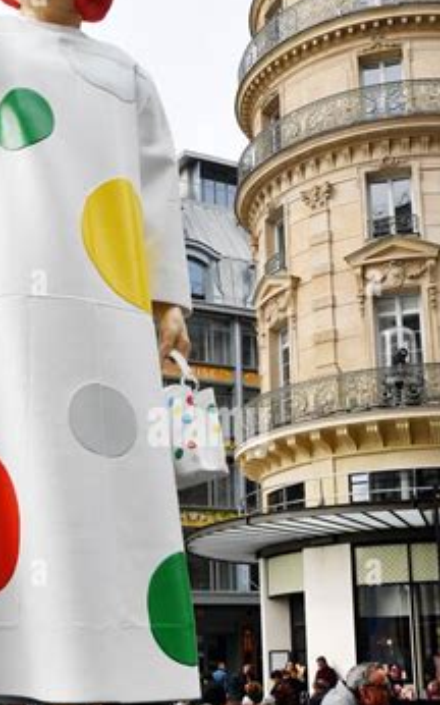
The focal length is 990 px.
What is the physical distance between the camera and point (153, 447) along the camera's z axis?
4.47 metres

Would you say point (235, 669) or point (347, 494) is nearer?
point (347, 494)

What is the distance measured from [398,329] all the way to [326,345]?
1765 millimetres

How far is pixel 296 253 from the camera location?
2631 cm

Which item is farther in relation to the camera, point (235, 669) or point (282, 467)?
point (235, 669)

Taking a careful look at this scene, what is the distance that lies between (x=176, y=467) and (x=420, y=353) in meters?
19.5

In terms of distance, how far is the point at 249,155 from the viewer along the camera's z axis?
29.1 metres

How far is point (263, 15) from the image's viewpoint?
30081 mm

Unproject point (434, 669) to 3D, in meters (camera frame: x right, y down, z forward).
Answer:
(4.91, 7.20, 21.92)

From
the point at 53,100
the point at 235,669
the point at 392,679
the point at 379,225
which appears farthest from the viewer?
the point at 235,669

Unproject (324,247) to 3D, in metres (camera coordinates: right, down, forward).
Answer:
(2.65, -2.59, 25.59)

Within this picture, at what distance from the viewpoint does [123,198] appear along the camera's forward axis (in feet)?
15.8

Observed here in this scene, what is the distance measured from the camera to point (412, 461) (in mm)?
23169

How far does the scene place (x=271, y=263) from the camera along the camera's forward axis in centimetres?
2749

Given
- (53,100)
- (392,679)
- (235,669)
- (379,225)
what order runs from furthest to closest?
1. (235,669)
2. (379,225)
3. (392,679)
4. (53,100)

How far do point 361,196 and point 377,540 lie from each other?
861 centimetres

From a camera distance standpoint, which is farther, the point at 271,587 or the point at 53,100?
the point at 271,587

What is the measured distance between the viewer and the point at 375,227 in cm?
2541

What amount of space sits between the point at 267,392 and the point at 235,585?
13.8m

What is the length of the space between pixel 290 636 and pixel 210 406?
21361 millimetres

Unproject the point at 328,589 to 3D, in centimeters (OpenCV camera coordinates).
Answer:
(264, 573, 2346)

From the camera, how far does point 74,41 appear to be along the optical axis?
5.07 m

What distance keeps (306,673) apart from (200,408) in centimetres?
1975
